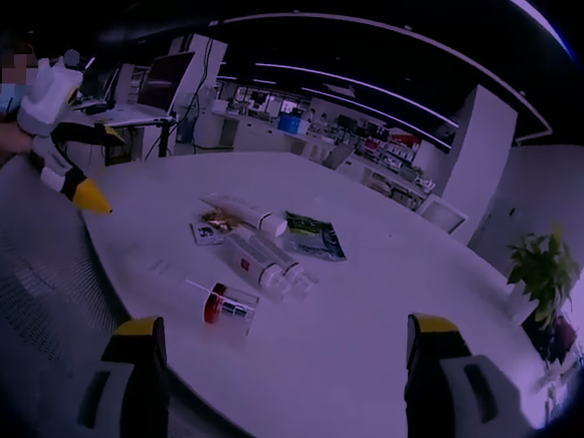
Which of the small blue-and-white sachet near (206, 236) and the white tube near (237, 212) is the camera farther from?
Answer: The white tube is farther.
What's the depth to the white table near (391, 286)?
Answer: Roughly 35.4 centimeters from the viewpoint.
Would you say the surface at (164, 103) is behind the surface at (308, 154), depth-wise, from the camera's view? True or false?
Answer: false
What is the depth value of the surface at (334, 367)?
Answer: Roughly 18.7 centimeters from the viewpoint.
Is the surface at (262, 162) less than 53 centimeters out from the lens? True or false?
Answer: false
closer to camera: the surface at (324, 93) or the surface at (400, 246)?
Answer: Pretty sure it's the surface at (400, 246).
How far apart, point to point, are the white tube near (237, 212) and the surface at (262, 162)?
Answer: Somewhere around 51.4 centimeters.
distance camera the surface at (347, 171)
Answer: The depth is 227.8 centimeters.
